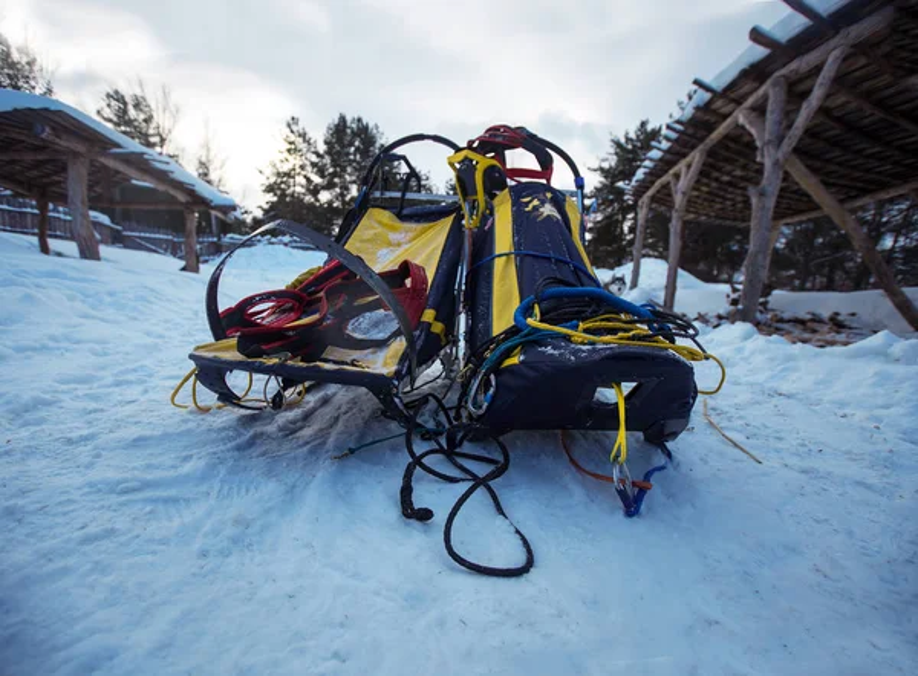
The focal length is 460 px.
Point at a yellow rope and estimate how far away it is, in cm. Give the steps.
Location: (628, 340)
Edges: (534, 314), (725, 367)
Apparent size = sqrt((725 - 534)^2 + (367 - 314)^2) = 198 px
True size ≈ 41.0 cm
Depth = focal length * true size / apparent size = 460 * 41.0 / 198 = 95.3 cm
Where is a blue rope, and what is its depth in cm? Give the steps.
Location: (545, 257)
Edges: (473, 265), (598, 280)
Apparent size = sqrt((598 - 473)^2 + (280 - 265)^2) = 126 px
True size ≈ 32.7 cm
Depth = focal length * true size / apparent size = 460 * 32.7 / 126 = 119.4 cm
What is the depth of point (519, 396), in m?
0.948
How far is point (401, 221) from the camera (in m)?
1.787
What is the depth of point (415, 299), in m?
1.308
